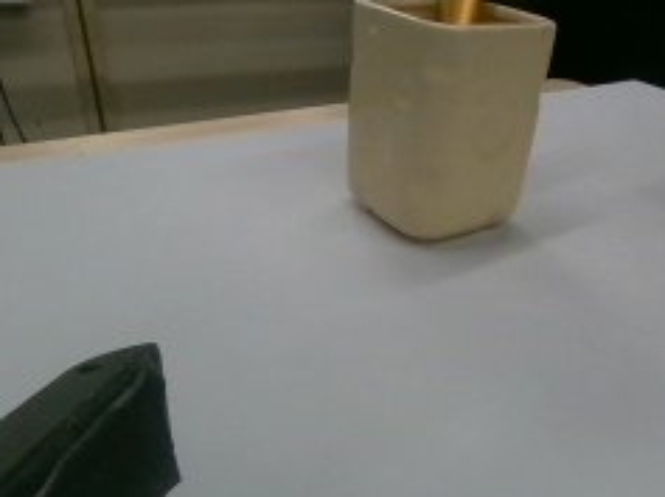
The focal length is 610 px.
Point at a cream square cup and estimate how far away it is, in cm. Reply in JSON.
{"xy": [444, 94], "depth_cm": 27.6}
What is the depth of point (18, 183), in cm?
34.8
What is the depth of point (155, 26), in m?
1.369
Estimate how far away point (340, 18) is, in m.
1.659
